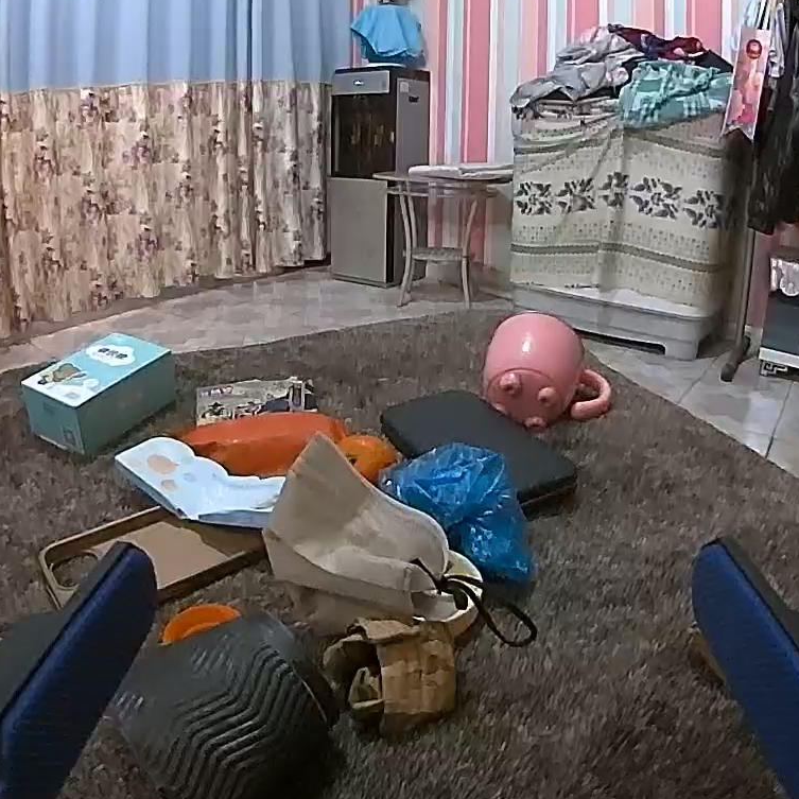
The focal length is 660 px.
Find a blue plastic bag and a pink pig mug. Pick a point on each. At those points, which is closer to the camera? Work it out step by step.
Blue plastic bag: pixel (464, 497), depth ≈ 32.9 cm
Pink pig mug: pixel (533, 369), depth ≈ 48.1 cm
Comparison: 32.9 < 48.1
Answer: blue plastic bag
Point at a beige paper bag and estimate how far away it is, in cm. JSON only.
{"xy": [352, 539], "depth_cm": 27.0}
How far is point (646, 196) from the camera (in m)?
2.03
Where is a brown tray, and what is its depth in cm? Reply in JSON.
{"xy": [187, 554], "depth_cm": 34.0}
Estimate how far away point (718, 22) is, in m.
2.08
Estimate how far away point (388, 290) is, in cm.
290.7
